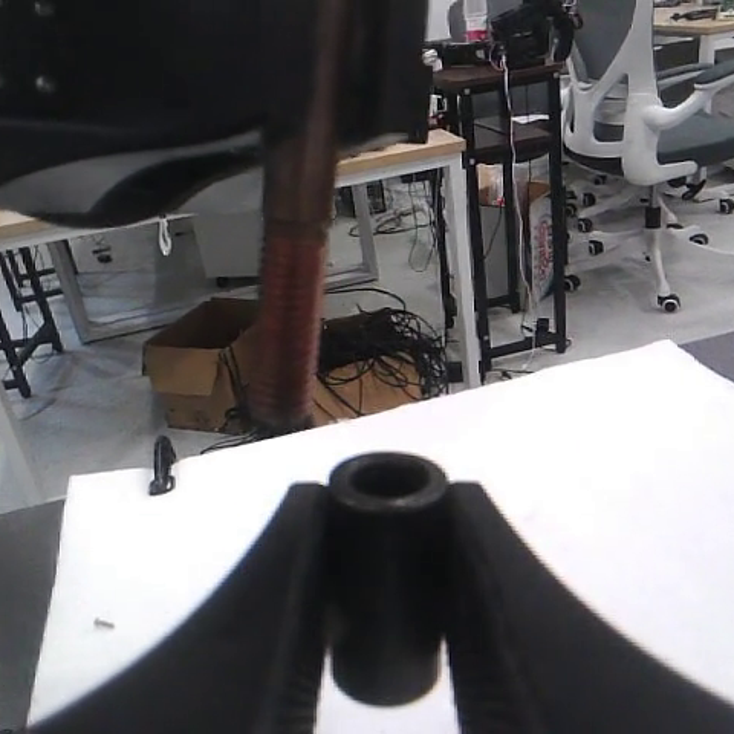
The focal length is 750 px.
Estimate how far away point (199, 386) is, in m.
1.95
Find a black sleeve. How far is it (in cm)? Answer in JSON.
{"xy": [386, 574], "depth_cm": 10.5}
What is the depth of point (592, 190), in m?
2.98
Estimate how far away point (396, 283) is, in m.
2.69
